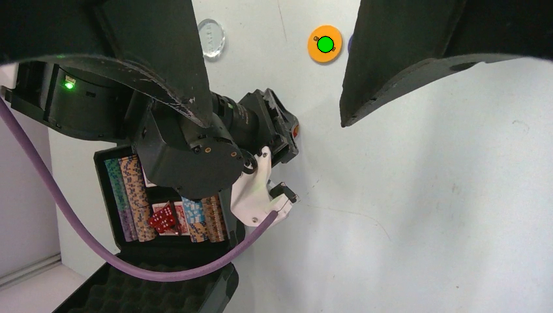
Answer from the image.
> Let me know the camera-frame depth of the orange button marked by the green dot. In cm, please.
37.6 centimetres
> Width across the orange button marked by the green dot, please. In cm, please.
4.7 centimetres
